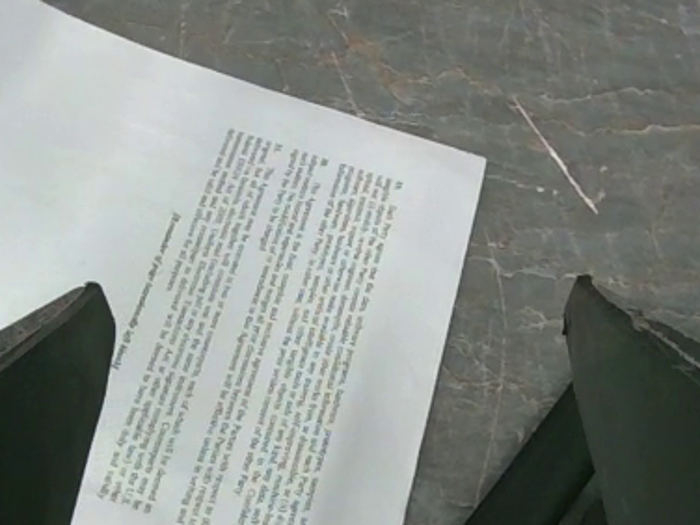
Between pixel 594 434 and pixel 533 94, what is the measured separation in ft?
0.906

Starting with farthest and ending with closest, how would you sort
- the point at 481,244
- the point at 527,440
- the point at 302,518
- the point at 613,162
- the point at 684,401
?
the point at 613,162, the point at 481,244, the point at 527,440, the point at 302,518, the point at 684,401

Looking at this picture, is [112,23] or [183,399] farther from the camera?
[112,23]

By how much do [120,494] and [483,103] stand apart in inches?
9.12

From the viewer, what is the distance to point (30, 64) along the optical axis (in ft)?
1.151

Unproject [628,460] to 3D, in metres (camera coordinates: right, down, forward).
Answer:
(0.041, 0.029, 0.120)

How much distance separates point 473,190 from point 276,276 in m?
0.098

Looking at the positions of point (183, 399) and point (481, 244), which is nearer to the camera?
point (183, 399)

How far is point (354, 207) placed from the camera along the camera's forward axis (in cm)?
35.0

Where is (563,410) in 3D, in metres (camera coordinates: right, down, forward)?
(0.083, 0.057, 0.317)

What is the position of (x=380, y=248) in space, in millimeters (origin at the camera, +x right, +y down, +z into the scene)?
(13, -6, 345)

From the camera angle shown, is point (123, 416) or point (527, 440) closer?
point (123, 416)

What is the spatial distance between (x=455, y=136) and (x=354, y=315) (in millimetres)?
100

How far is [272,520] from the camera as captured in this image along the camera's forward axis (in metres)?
0.302

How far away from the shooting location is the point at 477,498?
1.040 feet

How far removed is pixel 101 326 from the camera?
0.144 m

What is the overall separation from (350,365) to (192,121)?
12.8cm

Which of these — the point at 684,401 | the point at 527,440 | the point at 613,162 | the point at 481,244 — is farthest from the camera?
the point at 613,162

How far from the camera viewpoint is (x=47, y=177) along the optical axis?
1.096 feet

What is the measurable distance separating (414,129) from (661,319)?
0.138 metres

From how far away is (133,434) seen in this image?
1.000 feet

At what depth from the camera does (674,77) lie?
0.401 metres

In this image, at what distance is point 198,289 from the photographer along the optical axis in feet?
1.074
